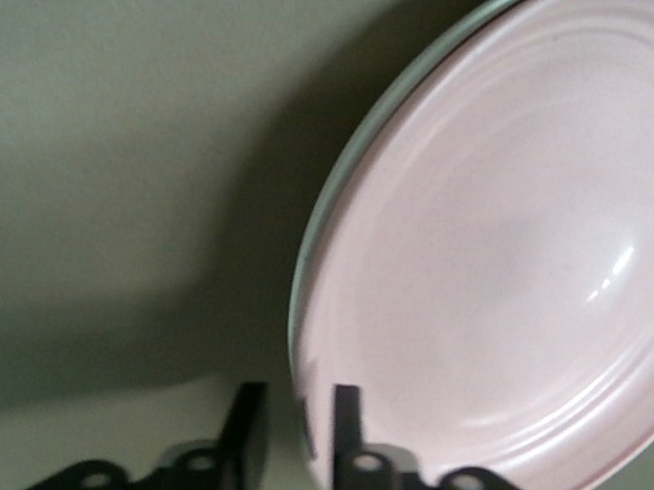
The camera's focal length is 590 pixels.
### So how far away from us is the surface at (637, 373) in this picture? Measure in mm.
232 millimeters.

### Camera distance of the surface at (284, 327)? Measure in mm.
181 millimeters.

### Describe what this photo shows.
A pale pink plate, with a grey-green rim showing just beneath it, fills much of the right side of the photo. It casts a dark shadow on the plain surface to its left. The black fingers of a gripper are visible at the bottom, with one on each side of the plate's edge.

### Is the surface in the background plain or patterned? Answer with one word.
Plain

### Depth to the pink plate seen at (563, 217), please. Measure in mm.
182 millimeters.

